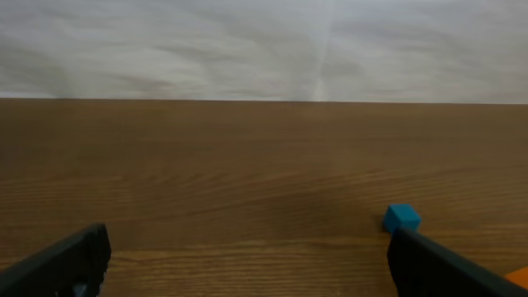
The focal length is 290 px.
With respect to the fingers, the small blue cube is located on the right.
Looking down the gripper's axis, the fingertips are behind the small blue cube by 7.4 in.
